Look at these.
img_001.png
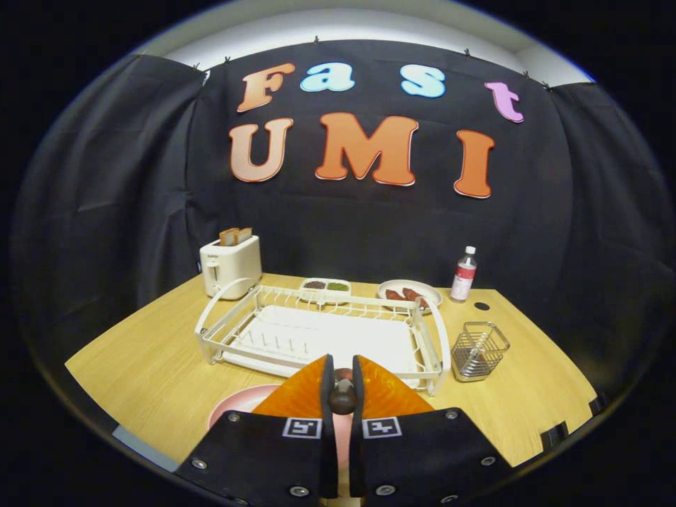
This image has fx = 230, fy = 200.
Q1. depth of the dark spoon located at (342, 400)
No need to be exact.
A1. Approximately 0.08 meters

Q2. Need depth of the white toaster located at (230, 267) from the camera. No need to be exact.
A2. Approximately 0.53 meters

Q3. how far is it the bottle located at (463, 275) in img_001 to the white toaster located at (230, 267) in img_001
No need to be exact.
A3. Approximately 0.64 meters

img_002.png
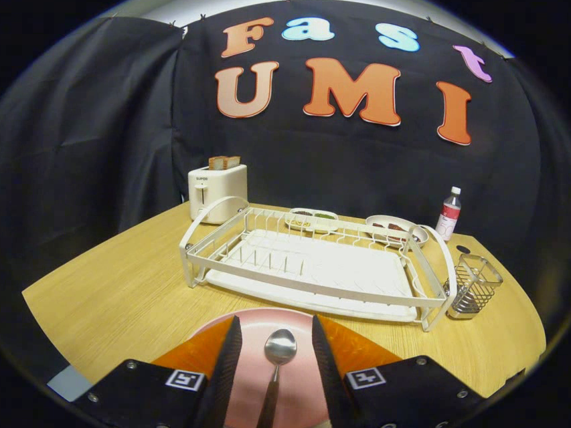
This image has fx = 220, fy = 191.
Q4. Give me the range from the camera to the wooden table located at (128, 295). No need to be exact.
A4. Approximately 0.26 meters

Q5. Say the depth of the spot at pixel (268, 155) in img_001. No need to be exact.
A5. Approximately 0.78 meters

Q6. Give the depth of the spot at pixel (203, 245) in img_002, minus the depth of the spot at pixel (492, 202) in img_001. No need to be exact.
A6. -0.37 meters

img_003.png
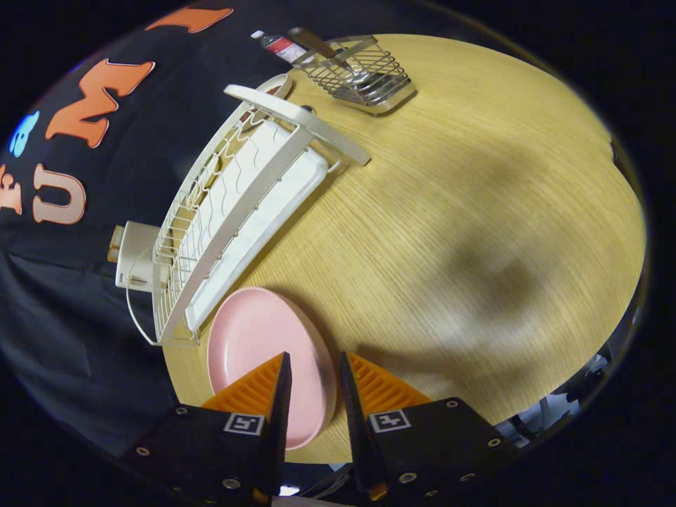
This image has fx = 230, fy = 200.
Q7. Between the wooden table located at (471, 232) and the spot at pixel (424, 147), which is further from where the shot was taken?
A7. The spot at pixel (424, 147)

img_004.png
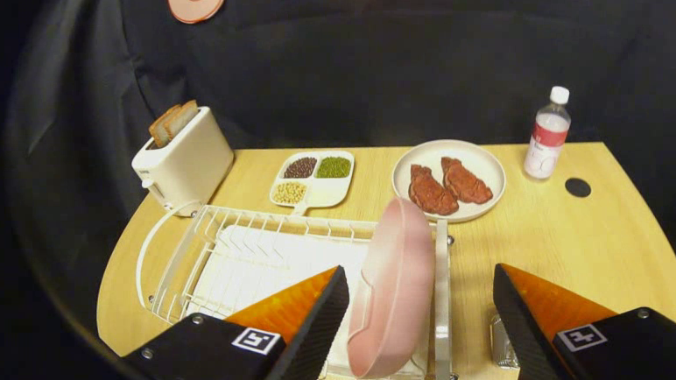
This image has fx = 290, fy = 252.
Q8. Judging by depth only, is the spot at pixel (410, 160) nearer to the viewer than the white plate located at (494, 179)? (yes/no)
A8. No

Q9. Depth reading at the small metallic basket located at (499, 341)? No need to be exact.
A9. Approximately 0.22 meters

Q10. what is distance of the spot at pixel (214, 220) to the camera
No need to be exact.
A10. Approximately 0.48 meters

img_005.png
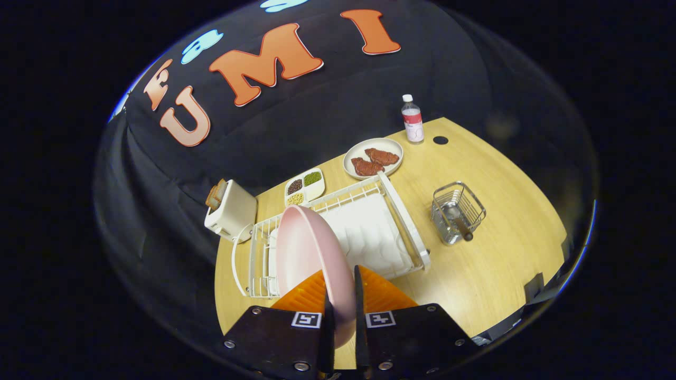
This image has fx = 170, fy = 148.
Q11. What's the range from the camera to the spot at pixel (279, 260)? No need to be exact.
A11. Approximately 0.25 meters

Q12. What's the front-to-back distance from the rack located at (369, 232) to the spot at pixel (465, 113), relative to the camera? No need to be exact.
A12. Approximately 0.20 meters

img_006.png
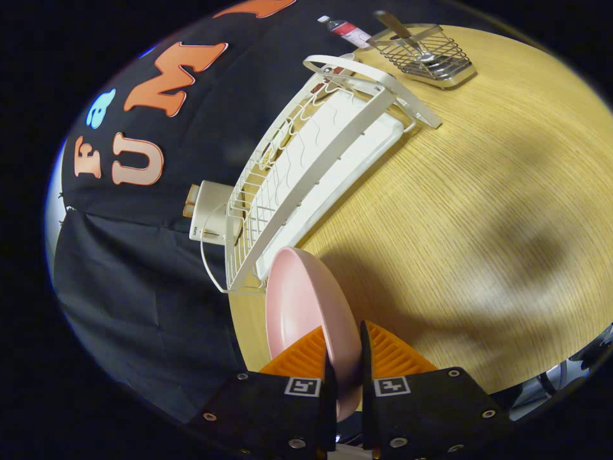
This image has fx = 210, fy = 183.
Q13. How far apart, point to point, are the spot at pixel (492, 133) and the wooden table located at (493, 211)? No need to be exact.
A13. Approximately 0.08 meters

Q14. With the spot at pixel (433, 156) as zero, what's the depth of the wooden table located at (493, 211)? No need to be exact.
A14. Approximately -0.04 meters

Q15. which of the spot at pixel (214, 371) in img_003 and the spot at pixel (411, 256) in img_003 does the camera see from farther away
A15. The spot at pixel (214, 371) in img_003

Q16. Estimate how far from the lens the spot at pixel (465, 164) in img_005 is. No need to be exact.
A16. Approximately 0.39 meters

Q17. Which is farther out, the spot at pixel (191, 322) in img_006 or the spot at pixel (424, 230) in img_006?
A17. The spot at pixel (191, 322) in img_006

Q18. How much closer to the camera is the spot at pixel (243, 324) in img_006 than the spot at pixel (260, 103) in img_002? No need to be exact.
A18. 0.28 meters

